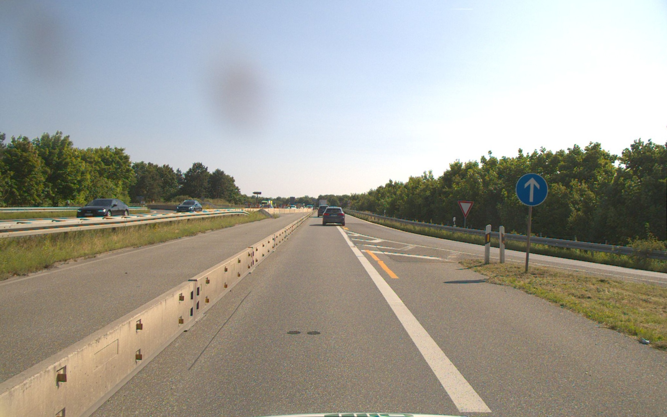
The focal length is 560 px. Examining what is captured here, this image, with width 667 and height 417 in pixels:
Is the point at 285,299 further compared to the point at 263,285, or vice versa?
the point at 263,285

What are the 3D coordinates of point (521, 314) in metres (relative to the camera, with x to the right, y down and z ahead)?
(2.60, 1.49, 7.99)

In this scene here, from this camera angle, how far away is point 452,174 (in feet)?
171

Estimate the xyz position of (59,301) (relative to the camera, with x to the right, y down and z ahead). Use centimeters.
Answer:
(-432, 143, 869)

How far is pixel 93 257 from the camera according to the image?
50.8 feet

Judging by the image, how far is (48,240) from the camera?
16.1 meters

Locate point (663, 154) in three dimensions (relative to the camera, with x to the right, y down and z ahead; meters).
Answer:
(17.03, -2.52, 29.45)

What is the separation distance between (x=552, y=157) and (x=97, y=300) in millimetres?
37110

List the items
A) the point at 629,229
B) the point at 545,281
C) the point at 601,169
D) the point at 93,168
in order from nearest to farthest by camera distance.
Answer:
the point at 545,281 → the point at 629,229 → the point at 601,169 → the point at 93,168

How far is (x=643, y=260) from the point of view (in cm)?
2106

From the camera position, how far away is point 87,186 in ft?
209

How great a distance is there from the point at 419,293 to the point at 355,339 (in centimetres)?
366

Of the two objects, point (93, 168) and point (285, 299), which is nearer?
point (285, 299)

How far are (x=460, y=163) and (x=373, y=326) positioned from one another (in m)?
46.0

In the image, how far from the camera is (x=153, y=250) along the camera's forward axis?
719 inches

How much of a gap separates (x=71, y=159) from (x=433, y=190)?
37818 mm

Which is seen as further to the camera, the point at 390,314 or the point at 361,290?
the point at 361,290

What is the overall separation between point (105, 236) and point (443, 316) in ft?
47.2

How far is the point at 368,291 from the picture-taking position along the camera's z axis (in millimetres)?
10096

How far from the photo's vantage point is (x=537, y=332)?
6925 mm

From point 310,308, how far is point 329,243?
47.3 feet

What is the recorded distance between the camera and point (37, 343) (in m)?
6.12

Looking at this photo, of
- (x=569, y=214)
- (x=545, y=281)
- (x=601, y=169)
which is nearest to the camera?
(x=545, y=281)
